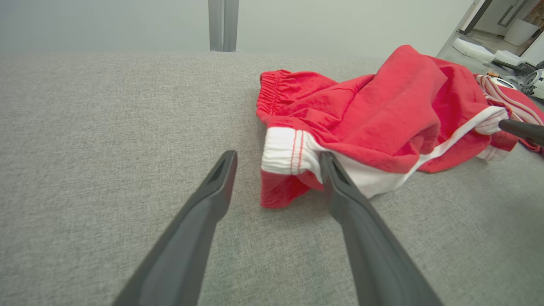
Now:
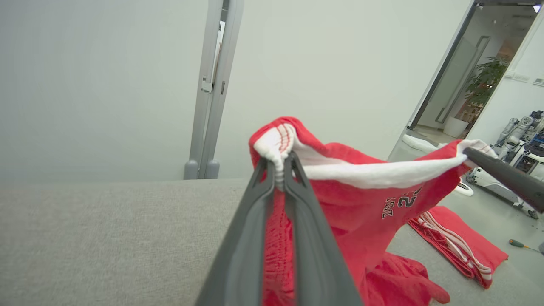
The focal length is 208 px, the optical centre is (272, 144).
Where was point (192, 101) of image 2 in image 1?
out of view
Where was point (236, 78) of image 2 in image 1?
out of view
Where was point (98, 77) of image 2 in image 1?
out of view
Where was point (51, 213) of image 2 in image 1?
[65, 65]
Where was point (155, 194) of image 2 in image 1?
[173, 55]
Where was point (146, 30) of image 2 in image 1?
out of view
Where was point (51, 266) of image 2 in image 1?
[68, 101]
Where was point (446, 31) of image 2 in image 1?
out of view
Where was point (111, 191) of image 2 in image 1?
[126, 52]
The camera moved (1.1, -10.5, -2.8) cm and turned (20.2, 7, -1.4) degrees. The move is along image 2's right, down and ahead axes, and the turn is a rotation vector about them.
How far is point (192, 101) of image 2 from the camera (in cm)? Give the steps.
Match in image 1: out of view, so can't triangulate
Depth by eye ~ 58.3 cm
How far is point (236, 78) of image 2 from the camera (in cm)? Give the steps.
Match in image 1: out of view, so can't triangulate
Depth by eye ~ 60.2 cm
